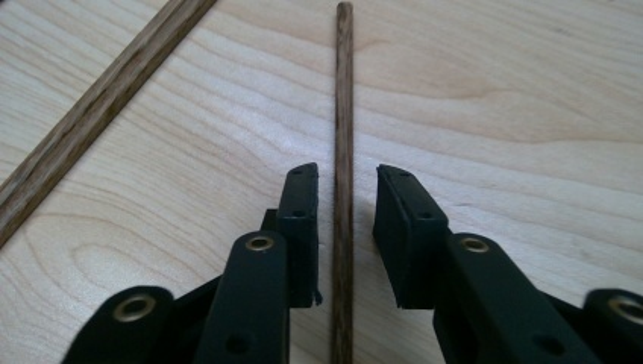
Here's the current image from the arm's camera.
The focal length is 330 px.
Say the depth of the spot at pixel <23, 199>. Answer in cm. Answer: roughly 11.0 centimeters
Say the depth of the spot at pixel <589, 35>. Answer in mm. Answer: roughly 143 millimeters
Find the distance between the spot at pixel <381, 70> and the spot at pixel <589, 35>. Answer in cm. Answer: roughly 9.5 centimeters
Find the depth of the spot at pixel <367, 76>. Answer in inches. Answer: roughly 5.3 inches
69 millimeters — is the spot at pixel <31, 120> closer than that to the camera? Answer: no
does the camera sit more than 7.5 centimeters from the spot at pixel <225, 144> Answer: yes
